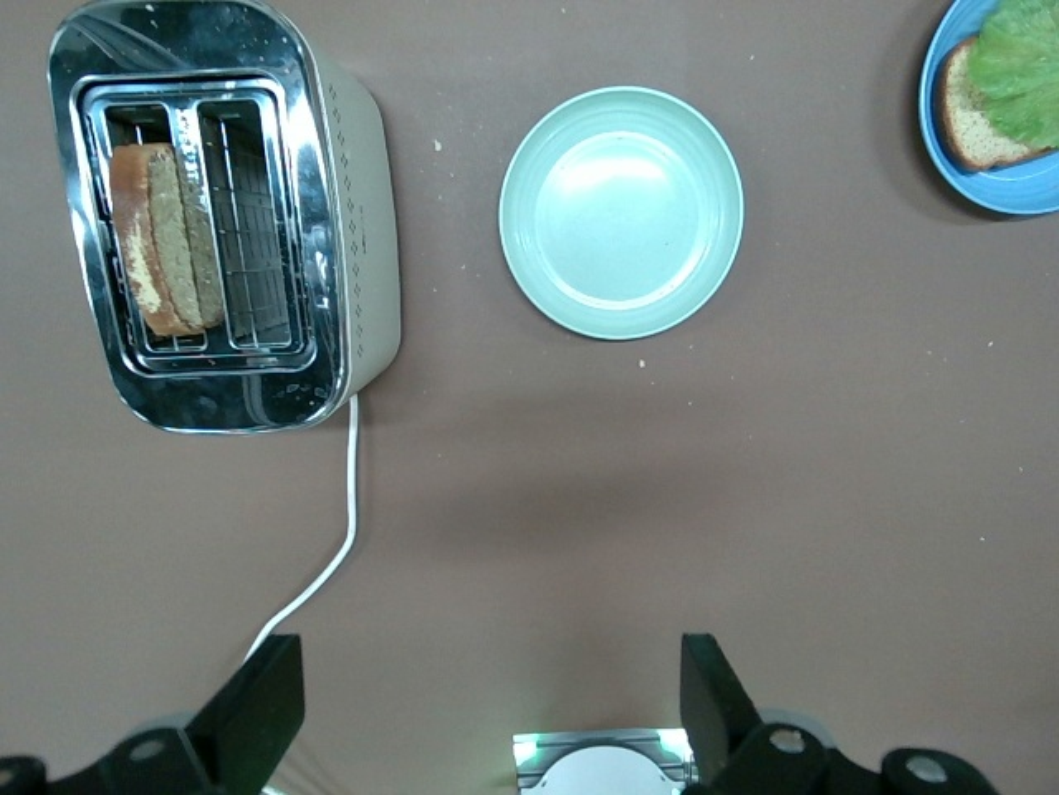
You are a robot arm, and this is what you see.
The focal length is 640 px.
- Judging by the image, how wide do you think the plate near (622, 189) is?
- Something like 7.8 in.
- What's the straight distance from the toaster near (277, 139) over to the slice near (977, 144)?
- About 20.8 in.
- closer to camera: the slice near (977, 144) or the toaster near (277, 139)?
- The toaster.
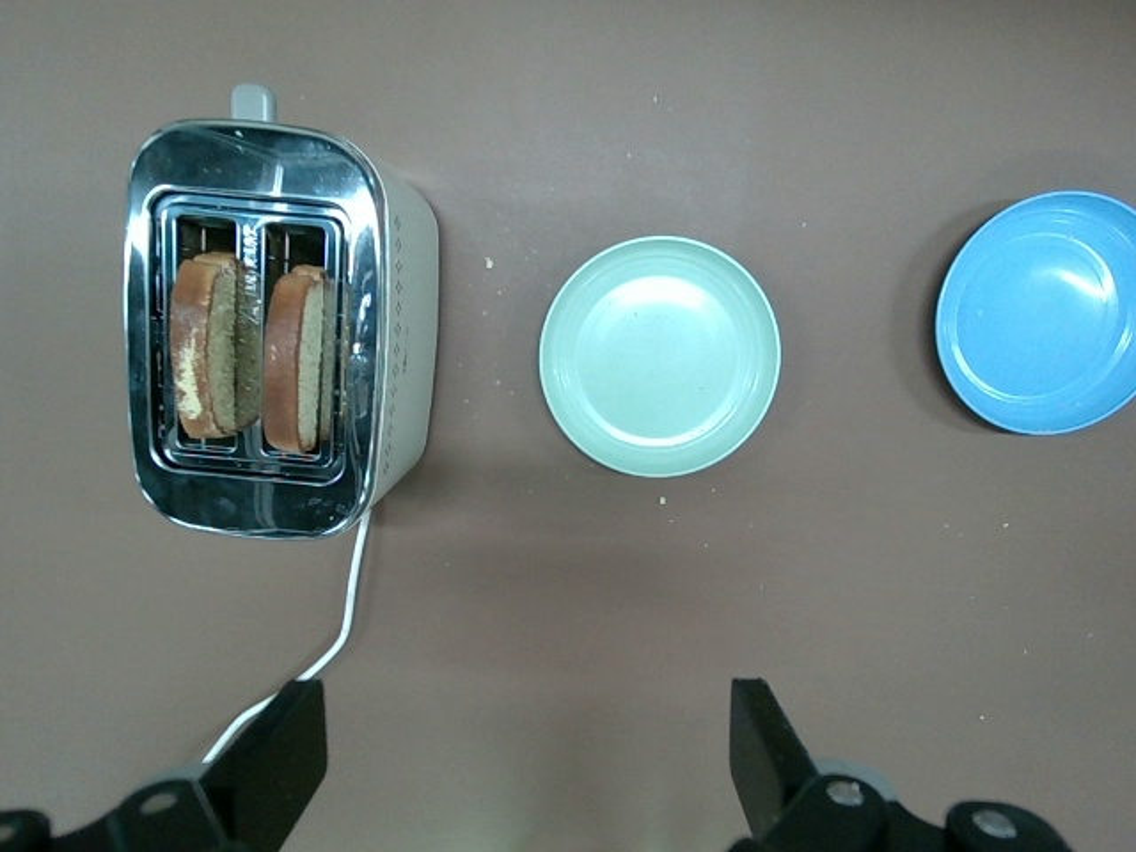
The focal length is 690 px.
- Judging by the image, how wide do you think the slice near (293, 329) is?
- Something like 1.3 in.
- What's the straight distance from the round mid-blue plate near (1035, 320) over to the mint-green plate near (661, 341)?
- About 12.5 in.
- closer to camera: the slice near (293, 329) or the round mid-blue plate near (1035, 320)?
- The slice.
